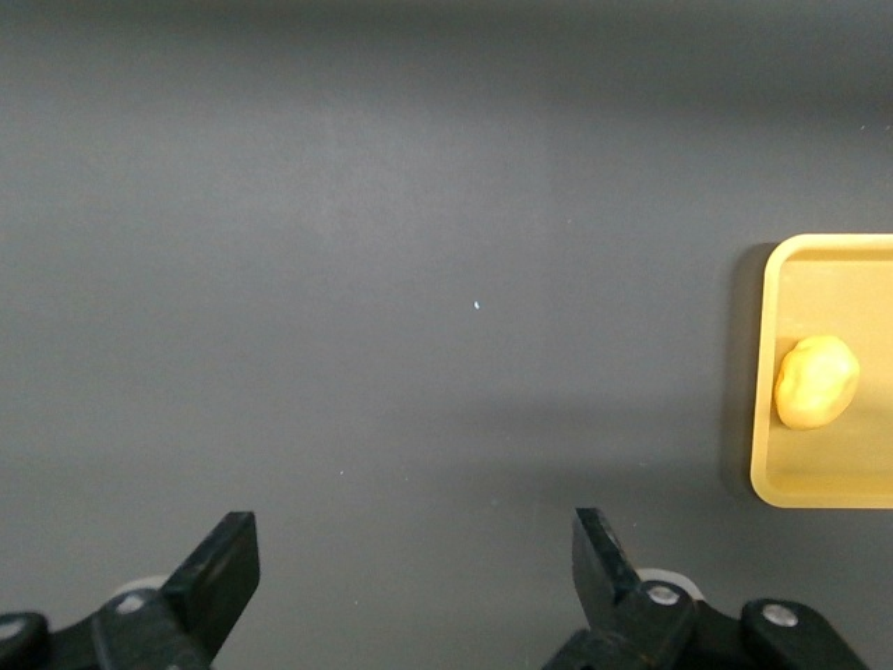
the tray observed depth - 52 cm.
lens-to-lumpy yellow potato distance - 48 cm.
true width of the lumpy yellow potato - 9 cm.
